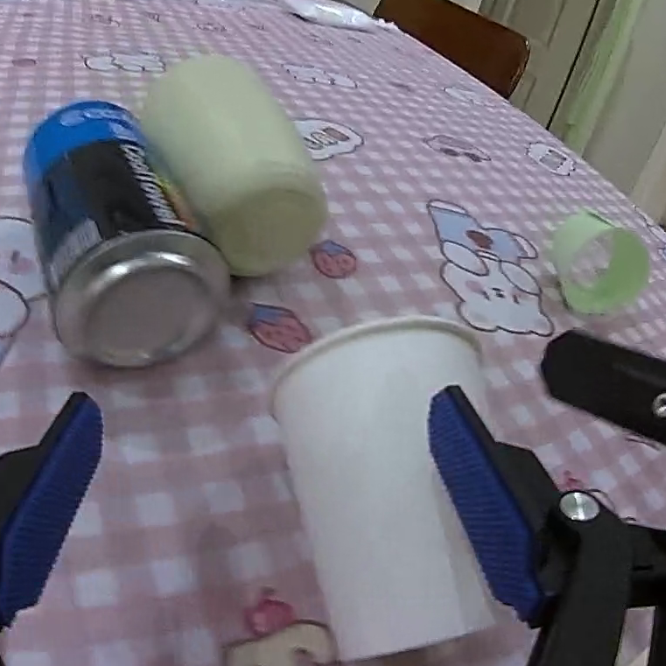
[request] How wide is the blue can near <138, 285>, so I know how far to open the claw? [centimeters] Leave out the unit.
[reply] 5.5
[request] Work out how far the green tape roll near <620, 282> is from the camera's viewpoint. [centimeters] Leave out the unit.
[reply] 30.3
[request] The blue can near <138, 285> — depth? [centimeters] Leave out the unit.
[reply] 17.0
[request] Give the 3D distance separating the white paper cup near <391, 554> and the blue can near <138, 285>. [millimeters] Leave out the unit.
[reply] 110
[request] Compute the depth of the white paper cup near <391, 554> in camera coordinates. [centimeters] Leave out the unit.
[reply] 11.4
